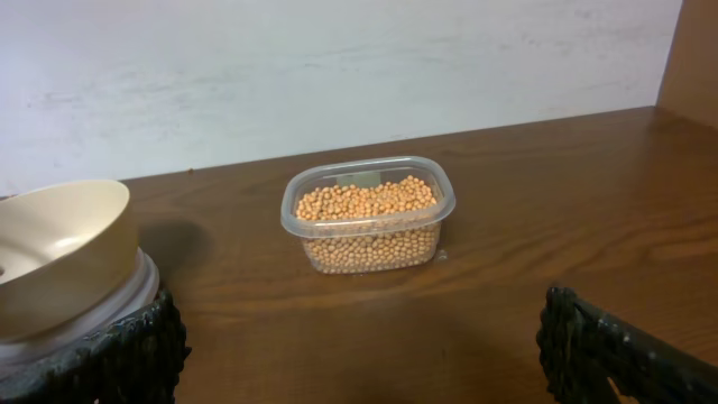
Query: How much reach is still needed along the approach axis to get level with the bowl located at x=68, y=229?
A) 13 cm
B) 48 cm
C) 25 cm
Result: C
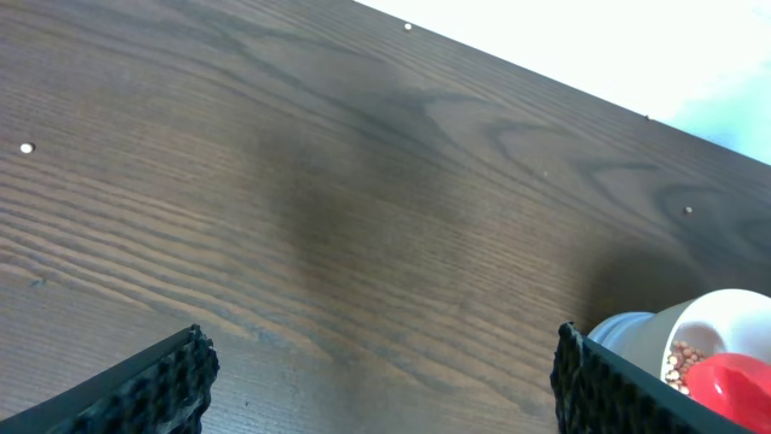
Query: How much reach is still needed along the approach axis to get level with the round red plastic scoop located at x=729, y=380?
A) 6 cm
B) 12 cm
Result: B
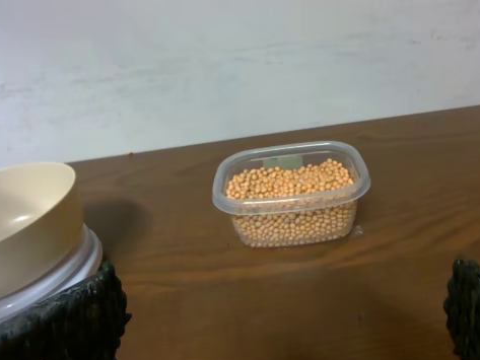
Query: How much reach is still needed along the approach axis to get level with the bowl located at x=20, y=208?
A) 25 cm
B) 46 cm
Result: A
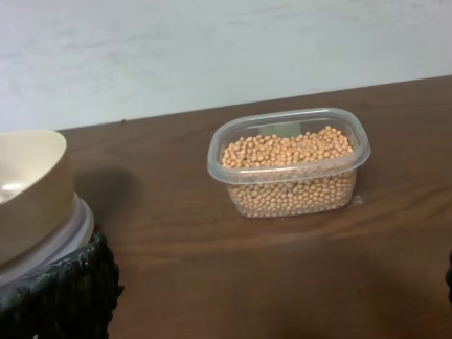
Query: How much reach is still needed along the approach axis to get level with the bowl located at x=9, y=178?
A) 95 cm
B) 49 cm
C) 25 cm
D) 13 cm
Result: C
